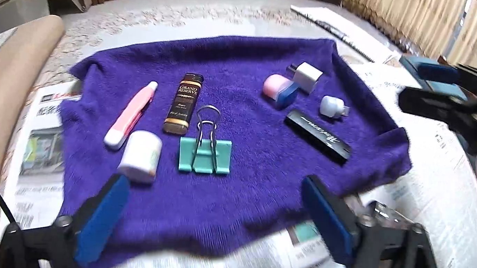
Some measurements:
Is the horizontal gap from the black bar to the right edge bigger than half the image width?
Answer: no
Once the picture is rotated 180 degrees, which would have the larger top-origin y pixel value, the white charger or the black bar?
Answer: the white charger
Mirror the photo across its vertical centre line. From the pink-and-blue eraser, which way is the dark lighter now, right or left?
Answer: right
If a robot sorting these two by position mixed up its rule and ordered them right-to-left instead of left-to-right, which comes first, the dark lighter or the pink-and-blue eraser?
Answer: the pink-and-blue eraser
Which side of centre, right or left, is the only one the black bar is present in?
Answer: right
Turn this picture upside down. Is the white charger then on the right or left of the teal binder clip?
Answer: left
